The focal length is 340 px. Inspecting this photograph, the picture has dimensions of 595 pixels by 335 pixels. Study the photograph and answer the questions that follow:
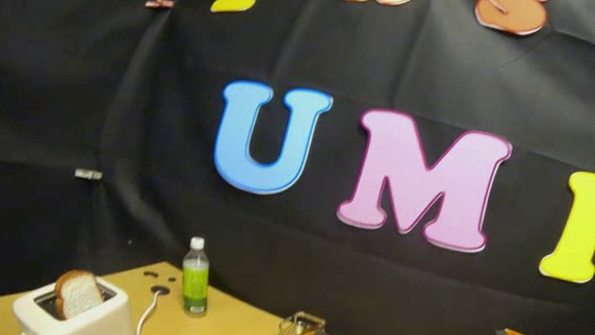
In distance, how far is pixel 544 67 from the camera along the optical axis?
0.61 m

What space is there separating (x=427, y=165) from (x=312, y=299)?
1.534 ft

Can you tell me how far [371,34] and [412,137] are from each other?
333mm

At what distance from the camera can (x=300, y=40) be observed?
2.908 feet

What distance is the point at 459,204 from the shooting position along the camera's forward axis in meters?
0.67

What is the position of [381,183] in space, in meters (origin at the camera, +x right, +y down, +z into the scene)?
(0.188, 0.041, 0.750)

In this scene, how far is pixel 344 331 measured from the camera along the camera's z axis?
75.6 centimetres

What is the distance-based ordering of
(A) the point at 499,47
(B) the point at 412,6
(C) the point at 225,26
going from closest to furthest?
(A) the point at 499,47
(B) the point at 412,6
(C) the point at 225,26

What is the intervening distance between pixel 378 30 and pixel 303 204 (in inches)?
21.00

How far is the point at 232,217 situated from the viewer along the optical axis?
2.992 feet

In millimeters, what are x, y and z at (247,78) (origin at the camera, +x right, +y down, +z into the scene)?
(-157, -284, 941)

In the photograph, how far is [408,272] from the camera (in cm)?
70.6

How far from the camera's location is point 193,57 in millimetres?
1048

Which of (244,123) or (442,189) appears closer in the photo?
(442,189)

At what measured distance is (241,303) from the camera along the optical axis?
2.755 feet

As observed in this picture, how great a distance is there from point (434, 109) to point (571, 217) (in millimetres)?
432

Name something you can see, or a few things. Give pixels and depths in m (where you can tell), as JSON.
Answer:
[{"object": "small glass", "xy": [300, 325]}, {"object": "bread slice", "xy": [78, 292]}, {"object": "green bottle", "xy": [196, 277], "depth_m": 0.722}]

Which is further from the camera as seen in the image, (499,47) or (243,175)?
(243,175)
